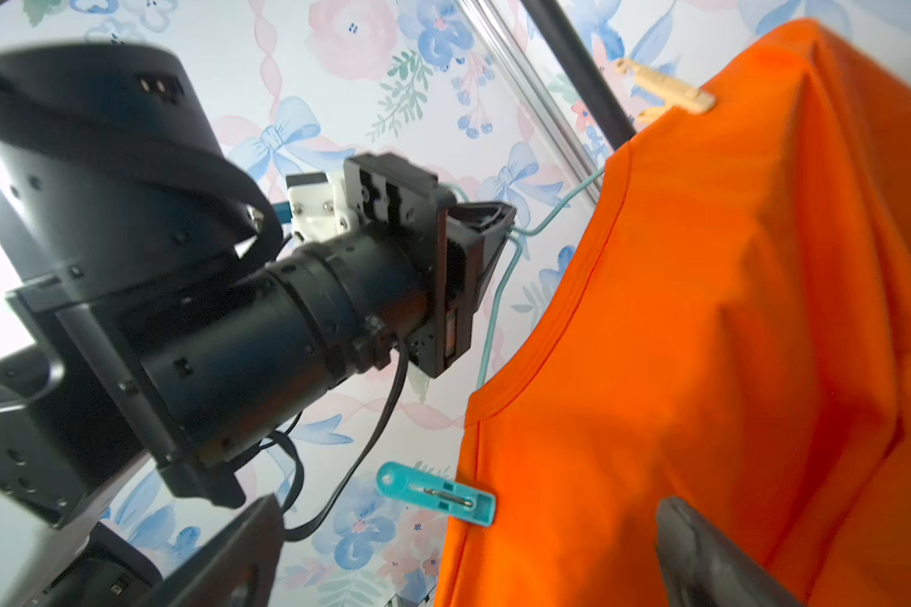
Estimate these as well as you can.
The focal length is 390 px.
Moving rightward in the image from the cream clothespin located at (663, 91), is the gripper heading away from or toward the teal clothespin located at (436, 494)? away from
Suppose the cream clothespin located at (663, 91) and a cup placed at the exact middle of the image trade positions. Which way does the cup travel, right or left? right
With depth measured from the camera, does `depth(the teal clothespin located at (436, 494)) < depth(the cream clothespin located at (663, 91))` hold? yes
